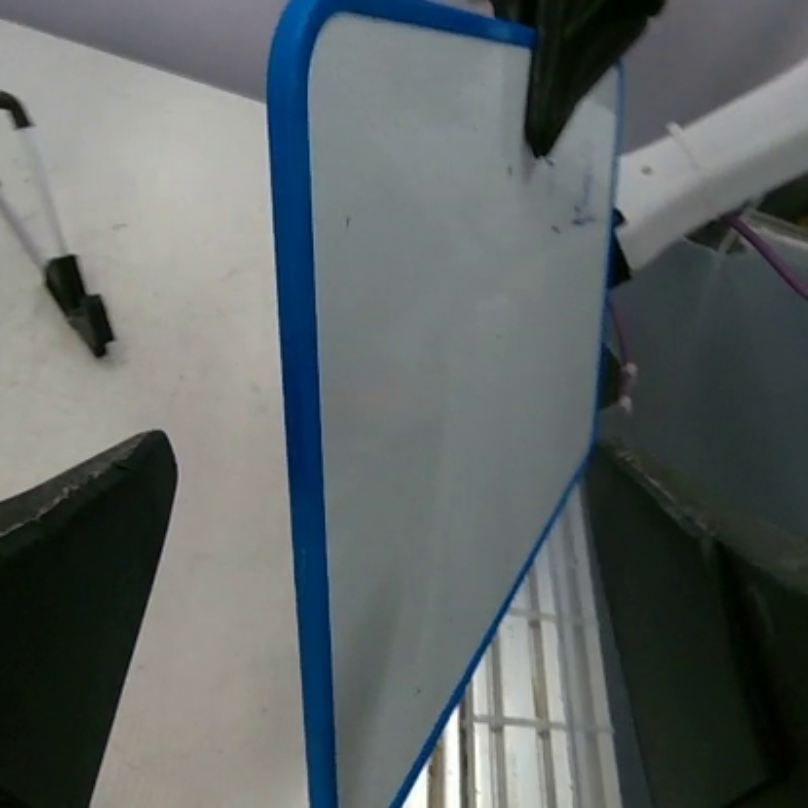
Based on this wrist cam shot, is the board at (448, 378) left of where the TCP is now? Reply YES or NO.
NO
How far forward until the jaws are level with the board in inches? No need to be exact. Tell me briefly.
The board is 2 in ahead.
